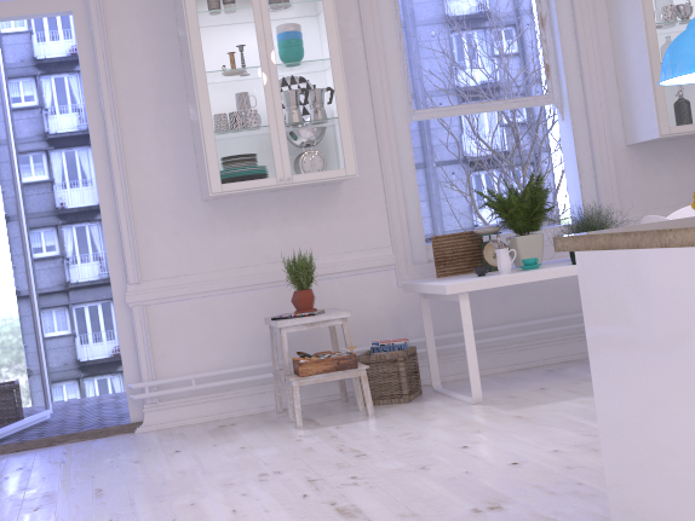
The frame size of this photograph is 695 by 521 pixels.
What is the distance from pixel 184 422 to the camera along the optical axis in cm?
595

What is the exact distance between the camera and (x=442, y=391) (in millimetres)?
5900

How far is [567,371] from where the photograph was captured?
609cm

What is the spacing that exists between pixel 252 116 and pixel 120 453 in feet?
6.21

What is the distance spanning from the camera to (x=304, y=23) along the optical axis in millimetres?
5793

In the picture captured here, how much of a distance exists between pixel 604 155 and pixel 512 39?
2.97 ft

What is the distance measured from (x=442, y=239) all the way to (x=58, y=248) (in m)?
4.27

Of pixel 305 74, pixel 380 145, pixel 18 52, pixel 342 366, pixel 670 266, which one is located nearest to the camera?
pixel 670 266

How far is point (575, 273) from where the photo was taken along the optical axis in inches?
216

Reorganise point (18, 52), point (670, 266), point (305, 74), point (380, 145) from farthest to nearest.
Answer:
1. point (18, 52)
2. point (380, 145)
3. point (305, 74)
4. point (670, 266)

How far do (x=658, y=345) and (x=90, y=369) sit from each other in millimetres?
7135

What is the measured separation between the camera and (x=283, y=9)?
18.9 ft

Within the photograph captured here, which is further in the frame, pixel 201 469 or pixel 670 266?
pixel 201 469

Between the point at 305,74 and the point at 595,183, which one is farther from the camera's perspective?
the point at 595,183

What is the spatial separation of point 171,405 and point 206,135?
1.53 metres

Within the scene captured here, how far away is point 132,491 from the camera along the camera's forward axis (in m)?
4.40

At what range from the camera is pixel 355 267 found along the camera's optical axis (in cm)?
623

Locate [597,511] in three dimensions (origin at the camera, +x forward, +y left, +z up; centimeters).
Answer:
(329, -75, -76)

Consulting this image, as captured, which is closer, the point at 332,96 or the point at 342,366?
the point at 342,366

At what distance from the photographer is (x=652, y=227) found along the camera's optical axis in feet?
9.21

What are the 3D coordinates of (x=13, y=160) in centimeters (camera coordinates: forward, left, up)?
(675, 213, 64)

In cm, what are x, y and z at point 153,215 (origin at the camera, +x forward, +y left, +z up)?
(598, 109, 25)

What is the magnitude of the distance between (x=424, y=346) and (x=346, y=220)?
873mm
